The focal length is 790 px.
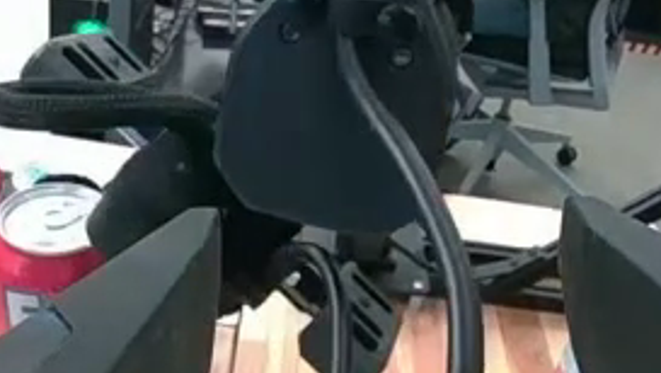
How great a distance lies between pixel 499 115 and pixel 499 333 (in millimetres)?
1813

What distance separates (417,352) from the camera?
72.6 centimetres

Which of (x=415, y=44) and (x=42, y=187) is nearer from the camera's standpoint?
(x=415, y=44)

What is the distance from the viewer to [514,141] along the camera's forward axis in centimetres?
247.0

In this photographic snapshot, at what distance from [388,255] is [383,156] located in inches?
23.15

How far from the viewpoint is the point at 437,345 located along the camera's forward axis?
0.74 m

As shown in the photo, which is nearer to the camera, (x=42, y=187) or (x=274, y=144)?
(x=274, y=144)

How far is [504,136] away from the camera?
2448mm

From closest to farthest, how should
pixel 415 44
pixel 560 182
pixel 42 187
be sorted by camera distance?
pixel 415 44, pixel 42 187, pixel 560 182

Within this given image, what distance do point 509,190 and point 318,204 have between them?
2.32 m

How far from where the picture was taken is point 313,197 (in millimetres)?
207

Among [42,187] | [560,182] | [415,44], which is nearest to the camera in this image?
[415,44]

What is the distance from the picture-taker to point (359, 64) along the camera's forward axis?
0.20 m

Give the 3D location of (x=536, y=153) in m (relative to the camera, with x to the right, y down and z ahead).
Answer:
(0.650, -0.108, 2.513)

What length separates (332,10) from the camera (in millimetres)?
190

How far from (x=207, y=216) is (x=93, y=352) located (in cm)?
4.1

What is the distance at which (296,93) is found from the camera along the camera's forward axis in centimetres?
19.9

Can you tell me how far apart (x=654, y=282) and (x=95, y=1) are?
220.7 cm

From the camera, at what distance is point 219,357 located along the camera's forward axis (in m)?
0.68

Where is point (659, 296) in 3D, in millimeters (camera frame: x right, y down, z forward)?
(33, 11, 81)

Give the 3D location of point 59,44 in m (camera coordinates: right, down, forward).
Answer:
(-0.107, -0.056, 0.301)

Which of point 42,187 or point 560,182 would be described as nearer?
point 42,187

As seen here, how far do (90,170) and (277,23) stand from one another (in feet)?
2.24
